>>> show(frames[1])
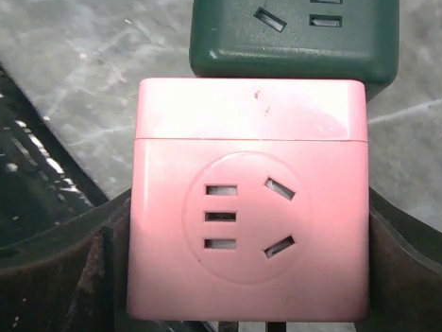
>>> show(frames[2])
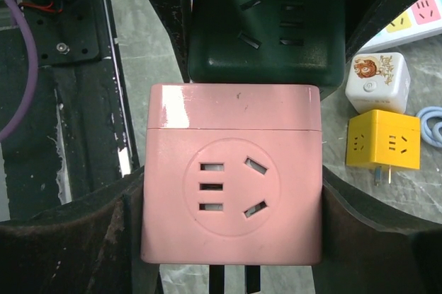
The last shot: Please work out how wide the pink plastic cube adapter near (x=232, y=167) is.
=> Looks like 57 mm.
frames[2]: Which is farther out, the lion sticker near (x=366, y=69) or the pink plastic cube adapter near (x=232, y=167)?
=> Looks like the lion sticker.
